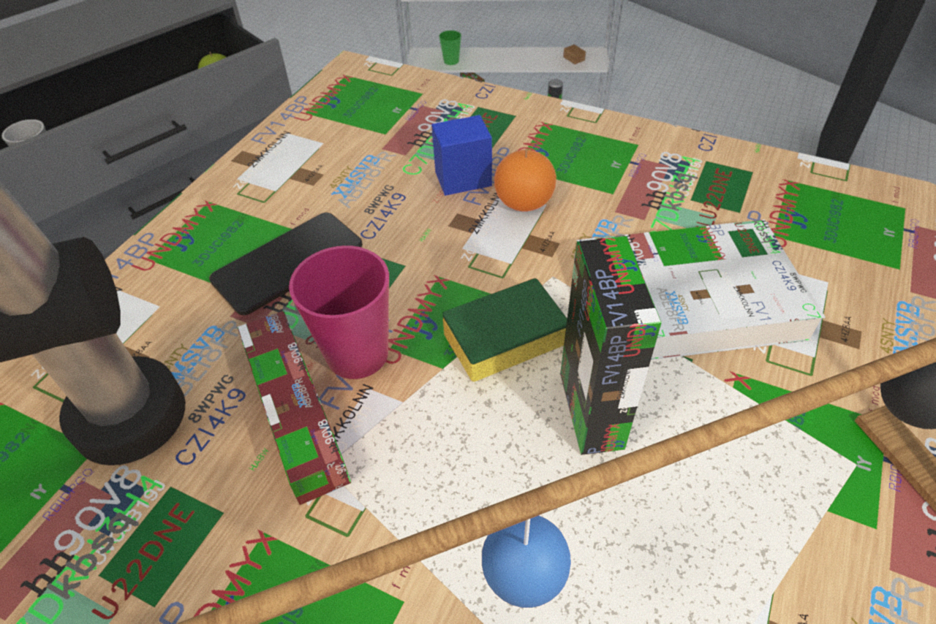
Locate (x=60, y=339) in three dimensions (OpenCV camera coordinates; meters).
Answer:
(-0.289, 0.019, 0.485)

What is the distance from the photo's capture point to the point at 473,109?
932 mm

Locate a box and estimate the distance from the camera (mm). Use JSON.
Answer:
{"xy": [293, 409], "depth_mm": 577}

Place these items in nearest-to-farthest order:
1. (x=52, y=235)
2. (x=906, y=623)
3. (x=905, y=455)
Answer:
(x=906, y=623), (x=905, y=455), (x=52, y=235)

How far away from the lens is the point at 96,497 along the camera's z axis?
0.571m

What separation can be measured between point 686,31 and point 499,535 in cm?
310.2

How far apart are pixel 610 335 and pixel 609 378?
51 mm

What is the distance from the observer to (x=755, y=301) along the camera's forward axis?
0.645 metres

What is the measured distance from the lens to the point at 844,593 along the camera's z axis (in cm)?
50.3

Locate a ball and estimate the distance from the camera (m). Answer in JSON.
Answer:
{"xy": [527, 563], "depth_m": 0.286}

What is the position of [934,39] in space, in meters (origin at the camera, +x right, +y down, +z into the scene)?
(1.580, -0.924, 2.315)

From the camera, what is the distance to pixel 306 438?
55.9 cm

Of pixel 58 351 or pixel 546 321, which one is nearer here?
pixel 58 351

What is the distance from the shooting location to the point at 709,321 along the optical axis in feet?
2.071

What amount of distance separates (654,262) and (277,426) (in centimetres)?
39.0

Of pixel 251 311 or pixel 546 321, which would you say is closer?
pixel 546 321

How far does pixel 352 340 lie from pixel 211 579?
0.215m

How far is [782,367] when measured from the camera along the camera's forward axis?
63.8 centimetres

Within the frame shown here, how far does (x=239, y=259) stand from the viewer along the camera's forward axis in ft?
2.432
